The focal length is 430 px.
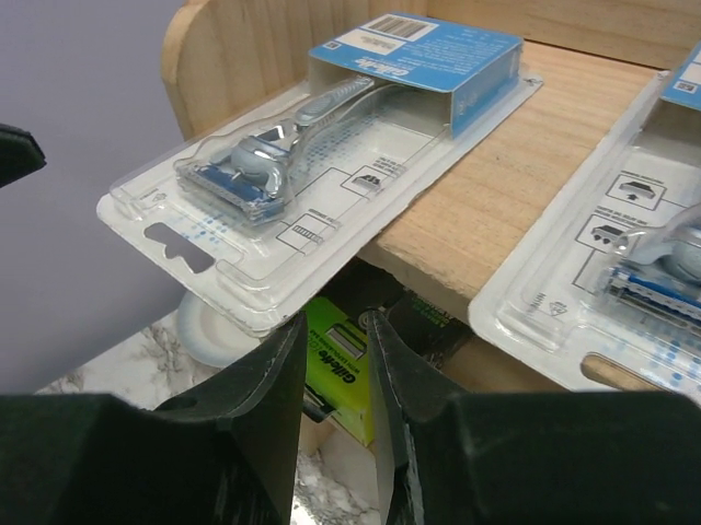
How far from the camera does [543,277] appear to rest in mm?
128

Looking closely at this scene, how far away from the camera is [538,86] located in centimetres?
21.4

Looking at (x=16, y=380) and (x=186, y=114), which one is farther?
(x=16, y=380)

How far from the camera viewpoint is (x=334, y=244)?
0.466 ft

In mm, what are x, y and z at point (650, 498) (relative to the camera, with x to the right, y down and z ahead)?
(20, 16, 29)

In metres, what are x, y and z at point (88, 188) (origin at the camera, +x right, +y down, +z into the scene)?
(-0.327, -0.094, 0.525)

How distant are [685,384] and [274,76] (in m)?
0.208

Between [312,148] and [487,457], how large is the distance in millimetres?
159

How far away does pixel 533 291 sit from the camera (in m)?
0.125

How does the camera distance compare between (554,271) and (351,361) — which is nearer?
(554,271)

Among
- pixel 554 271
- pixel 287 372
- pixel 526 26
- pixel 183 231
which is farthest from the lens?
pixel 526 26

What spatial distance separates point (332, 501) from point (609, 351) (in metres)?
0.452

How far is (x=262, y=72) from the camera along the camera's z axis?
0.212m

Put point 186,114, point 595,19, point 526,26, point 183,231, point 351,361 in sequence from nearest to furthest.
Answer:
point 183,231
point 186,114
point 595,19
point 526,26
point 351,361

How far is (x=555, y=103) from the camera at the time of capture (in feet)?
0.663

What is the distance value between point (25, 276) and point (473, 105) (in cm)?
58.3

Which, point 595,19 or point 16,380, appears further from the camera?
point 16,380

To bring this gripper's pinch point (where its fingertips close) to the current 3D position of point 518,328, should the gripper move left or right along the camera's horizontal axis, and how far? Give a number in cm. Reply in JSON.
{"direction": "right", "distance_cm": 5.1}

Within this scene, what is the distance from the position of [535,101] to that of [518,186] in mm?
70

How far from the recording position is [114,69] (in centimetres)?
47.5

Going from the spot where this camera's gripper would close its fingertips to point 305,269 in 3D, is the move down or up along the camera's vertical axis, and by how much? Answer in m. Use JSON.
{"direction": "up", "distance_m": 0.018}

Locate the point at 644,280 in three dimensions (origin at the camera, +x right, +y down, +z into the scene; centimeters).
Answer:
(7.8, 0.4, 11.4)

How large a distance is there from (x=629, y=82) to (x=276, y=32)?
0.176 meters

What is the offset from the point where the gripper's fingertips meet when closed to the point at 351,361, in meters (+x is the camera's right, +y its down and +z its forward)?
(0.004, 0.047, 0.149)

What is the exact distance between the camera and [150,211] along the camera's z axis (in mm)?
163

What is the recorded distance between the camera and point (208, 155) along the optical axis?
17.1 centimetres

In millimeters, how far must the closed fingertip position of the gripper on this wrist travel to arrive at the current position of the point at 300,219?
38
